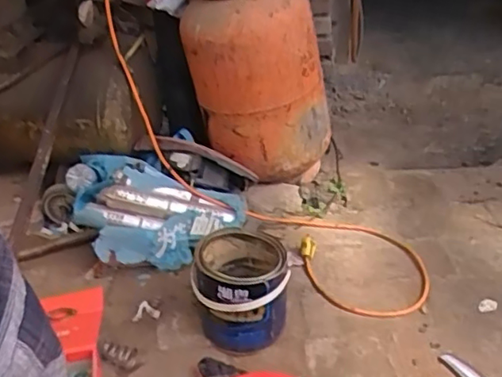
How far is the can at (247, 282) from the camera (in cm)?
104.8
